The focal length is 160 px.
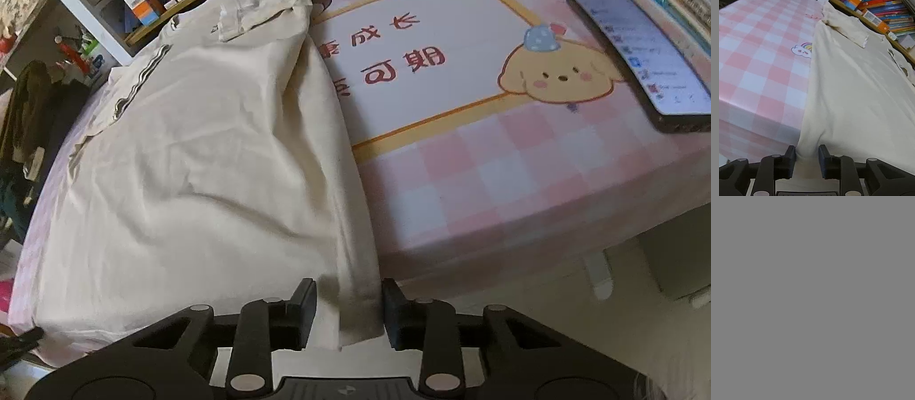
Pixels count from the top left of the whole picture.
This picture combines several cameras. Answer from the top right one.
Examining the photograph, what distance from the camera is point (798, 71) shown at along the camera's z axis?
199 mm

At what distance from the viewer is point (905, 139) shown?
0.24 m

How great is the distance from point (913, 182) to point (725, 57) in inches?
7.89

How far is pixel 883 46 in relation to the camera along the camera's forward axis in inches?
23.47

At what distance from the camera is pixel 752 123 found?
0.456 ft

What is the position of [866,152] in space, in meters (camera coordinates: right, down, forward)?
(0.060, 0.063, 0.173)

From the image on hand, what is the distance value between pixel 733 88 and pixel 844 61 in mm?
212

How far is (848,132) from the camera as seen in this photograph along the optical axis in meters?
0.18

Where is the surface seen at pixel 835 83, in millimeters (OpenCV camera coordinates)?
(27, -21, 224)

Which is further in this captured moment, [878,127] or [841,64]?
[841,64]

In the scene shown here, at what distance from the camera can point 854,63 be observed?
0.30 metres

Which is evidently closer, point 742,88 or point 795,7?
point 742,88

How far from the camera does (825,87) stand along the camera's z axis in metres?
0.21

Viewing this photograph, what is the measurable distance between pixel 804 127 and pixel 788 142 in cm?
2.5

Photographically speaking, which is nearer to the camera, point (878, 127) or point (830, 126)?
point (830, 126)

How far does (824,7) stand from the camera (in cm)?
46.9

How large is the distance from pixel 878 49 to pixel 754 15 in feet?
1.39
